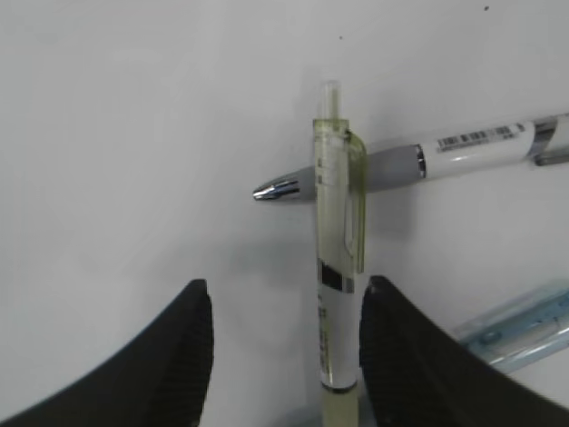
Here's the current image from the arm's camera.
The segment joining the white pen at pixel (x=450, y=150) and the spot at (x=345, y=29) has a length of 0.051 meters.
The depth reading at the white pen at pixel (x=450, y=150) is 0.138 meters.
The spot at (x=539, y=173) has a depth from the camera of 0.144 meters.
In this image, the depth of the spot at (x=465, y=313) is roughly 0.155 meters.
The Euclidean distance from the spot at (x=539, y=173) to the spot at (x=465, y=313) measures 0.052 meters.
